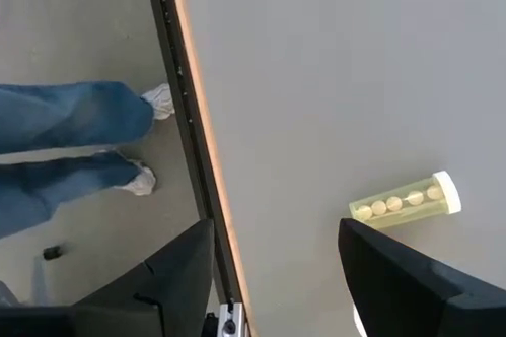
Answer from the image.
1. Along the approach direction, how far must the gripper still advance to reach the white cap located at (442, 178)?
Approximately 95 mm.
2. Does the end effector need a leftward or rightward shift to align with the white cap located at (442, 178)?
Right.
